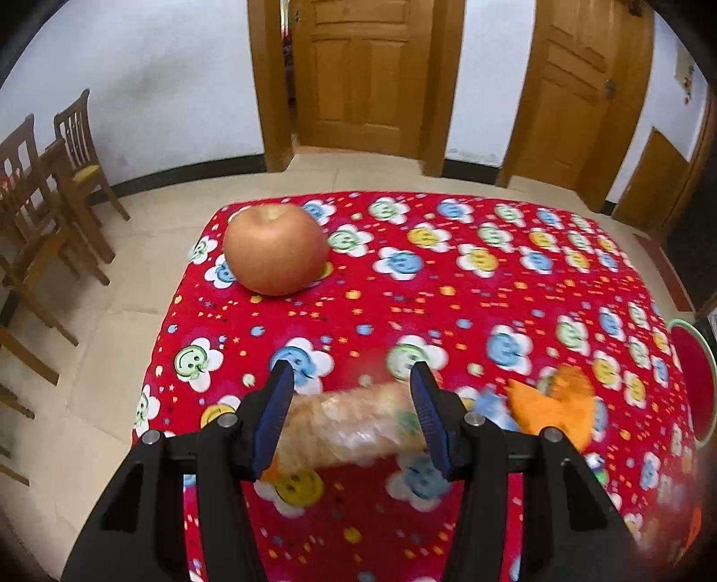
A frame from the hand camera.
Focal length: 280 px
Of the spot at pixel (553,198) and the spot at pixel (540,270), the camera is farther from the spot at pixel (553,198).
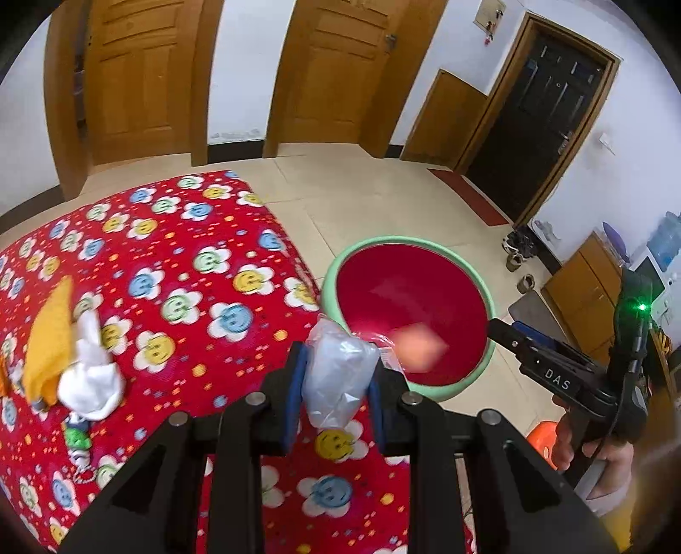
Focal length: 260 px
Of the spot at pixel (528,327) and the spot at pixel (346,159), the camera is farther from the spot at pixel (346,159).
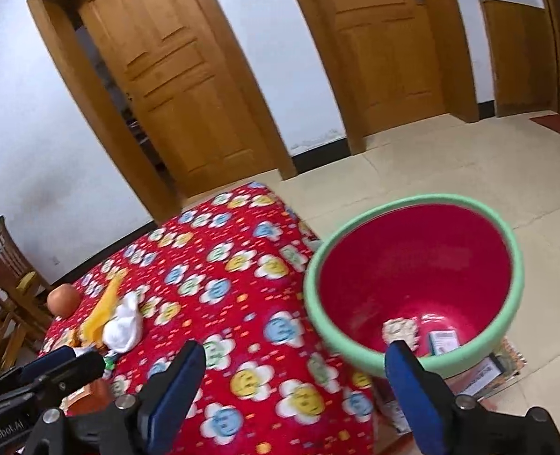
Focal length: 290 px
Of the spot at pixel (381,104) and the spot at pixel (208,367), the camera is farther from the spot at pixel (381,104).
